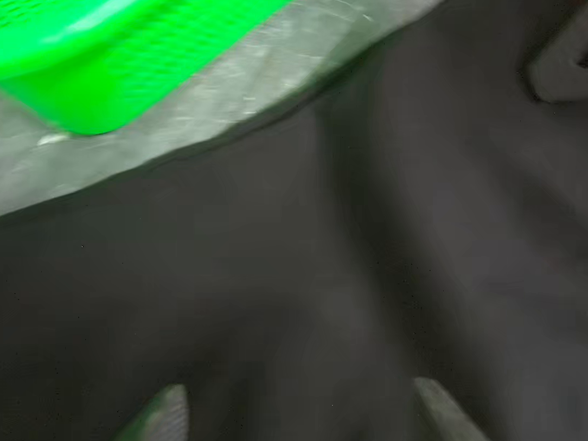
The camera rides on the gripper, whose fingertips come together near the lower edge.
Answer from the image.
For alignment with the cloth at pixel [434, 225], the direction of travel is right.
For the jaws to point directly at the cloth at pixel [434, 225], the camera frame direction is up.
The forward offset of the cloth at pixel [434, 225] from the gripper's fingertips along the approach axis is seven centimetres.
